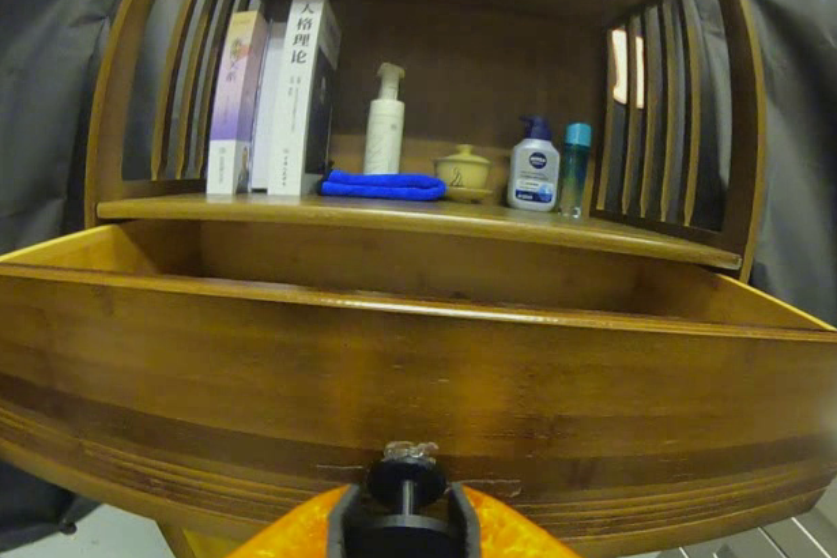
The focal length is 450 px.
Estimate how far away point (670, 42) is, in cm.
33.9
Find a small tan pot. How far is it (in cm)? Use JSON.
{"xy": [467, 173], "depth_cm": 50.8}
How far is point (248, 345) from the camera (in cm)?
14.1
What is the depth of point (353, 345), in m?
0.141
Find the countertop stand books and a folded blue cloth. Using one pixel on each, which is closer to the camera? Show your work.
Countertop stand books: at (289, 104), depth ≈ 38.1 cm
Folded blue cloth: at (381, 185), depth ≈ 44.8 cm
Depths: 38.1 < 44.8
Closer to the camera: countertop stand books
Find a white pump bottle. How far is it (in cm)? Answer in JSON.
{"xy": [385, 125], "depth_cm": 47.9}
